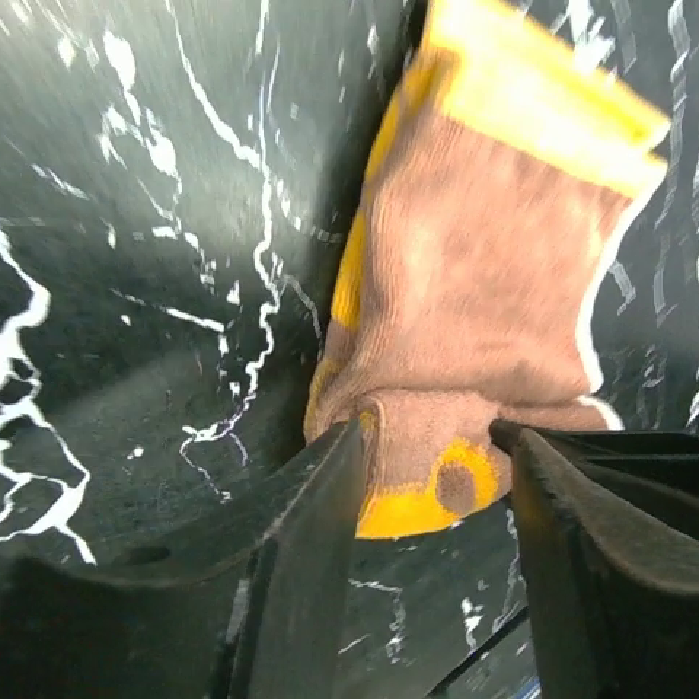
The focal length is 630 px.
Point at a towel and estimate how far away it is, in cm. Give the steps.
Location: (514, 174)
Opposite edges: (435, 531), (554, 38)
Size in the image = sqrt((554 - 435)**2 + (531 - 38)**2) = 507 px
Physical size ~ 16.6 cm
Depth = focal length * physical size / size in the image = 630 * 16.6 / 507 = 20.6 cm
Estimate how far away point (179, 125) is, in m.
0.155
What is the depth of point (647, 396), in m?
0.366
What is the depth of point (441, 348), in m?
0.213
